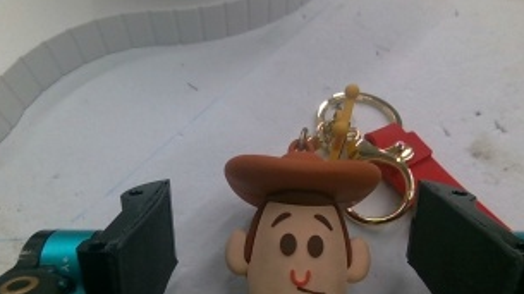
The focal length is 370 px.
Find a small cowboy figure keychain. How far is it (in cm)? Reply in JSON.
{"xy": [298, 257], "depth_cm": 8.6}
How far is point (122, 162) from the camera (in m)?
0.126
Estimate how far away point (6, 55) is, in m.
0.133
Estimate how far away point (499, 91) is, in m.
0.146
